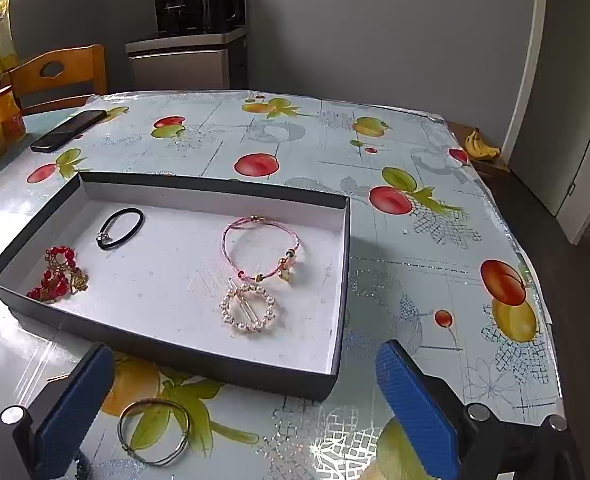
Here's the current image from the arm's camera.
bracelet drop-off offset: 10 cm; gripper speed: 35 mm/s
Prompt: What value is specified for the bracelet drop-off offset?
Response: 10 cm

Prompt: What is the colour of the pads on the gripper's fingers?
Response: Blue

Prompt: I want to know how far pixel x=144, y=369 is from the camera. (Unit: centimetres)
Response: 19.5cm.

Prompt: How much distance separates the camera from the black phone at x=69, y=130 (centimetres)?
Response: 47.5cm.

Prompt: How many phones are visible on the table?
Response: One

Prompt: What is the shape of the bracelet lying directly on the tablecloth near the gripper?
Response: Round, like a ring

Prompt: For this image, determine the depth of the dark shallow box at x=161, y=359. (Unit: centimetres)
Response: 18.9cm.

